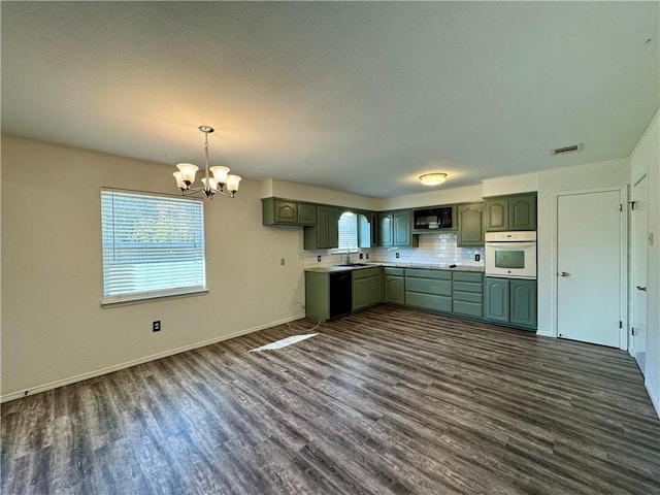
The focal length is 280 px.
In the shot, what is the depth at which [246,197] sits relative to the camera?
14.1ft

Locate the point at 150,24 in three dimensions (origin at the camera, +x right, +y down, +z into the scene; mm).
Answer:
(-831, -1031, 1271)

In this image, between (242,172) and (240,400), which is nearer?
(240,400)

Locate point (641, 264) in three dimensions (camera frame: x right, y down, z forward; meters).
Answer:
(3.28, 0.18, 2.90)

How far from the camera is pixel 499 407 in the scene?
2.29 meters

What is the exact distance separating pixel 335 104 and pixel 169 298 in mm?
3077

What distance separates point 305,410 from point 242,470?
2.28ft

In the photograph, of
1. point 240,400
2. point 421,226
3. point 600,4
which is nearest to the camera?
point 600,4

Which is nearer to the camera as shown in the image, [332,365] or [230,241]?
[332,365]

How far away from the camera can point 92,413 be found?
2316 millimetres

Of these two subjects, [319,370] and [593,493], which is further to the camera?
[319,370]

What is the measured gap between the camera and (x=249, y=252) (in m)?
4.34

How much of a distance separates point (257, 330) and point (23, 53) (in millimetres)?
3825

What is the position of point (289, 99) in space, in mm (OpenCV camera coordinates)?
(-288, -1046, 1944)

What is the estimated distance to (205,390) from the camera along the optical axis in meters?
2.66

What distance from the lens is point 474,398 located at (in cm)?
243

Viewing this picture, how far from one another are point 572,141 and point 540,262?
1.86 metres

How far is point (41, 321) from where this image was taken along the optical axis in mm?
2682

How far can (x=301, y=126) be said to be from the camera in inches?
94.3

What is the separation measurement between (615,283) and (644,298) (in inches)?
31.1

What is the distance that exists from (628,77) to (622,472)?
95.0 inches

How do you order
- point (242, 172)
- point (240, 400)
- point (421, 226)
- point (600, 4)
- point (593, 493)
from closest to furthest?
point (600, 4), point (593, 493), point (240, 400), point (242, 172), point (421, 226)

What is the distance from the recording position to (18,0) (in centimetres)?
114
